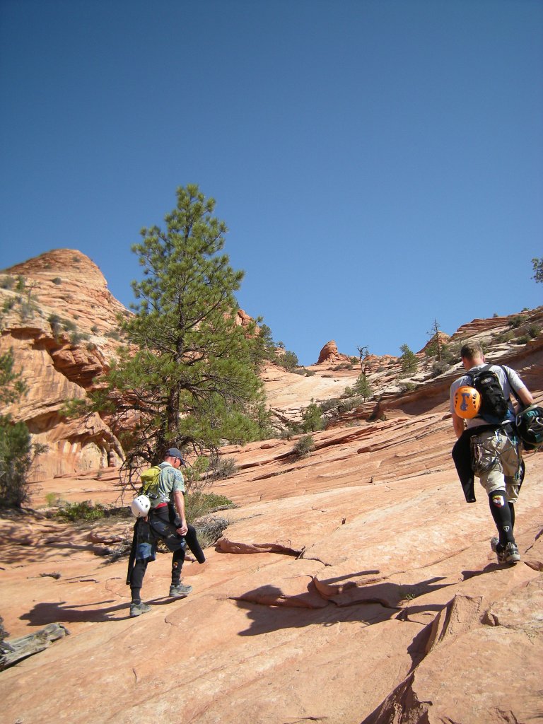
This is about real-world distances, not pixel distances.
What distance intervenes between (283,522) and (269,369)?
4275 cm

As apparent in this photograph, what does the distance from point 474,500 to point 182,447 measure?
25.1ft

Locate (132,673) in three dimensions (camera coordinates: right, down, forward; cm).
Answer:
(-101, 227, 328)

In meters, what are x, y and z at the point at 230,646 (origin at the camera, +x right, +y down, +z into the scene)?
(-0.31, 2.19, 3.45)

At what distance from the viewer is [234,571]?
5.43 metres

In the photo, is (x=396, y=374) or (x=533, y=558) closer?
(x=533, y=558)

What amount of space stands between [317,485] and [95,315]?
23.6m

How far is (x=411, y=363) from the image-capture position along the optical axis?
118ft

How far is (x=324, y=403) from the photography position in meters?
30.9

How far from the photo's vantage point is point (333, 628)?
10.8 feet

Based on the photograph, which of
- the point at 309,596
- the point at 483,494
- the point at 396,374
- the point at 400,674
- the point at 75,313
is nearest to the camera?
the point at 400,674

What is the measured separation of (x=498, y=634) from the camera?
2.17m

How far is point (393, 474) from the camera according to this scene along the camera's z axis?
9.09 metres

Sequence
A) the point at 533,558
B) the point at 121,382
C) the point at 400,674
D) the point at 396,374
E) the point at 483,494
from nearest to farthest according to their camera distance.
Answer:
the point at 400,674 → the point at 533,558 → the point at 483,494 → the point at 121,382 → the point at 396,374

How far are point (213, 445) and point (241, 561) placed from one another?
4393 mm

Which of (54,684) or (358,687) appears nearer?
(358,687)

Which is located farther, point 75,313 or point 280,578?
point 75,313

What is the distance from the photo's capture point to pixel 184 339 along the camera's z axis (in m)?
10.3

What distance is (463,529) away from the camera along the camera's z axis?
4.39 m

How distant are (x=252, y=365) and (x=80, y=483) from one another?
12.3m

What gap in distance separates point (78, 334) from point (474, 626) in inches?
954

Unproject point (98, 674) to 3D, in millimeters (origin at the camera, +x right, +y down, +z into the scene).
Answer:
(-1284, 2319, 3334)

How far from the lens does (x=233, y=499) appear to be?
12.0 meters
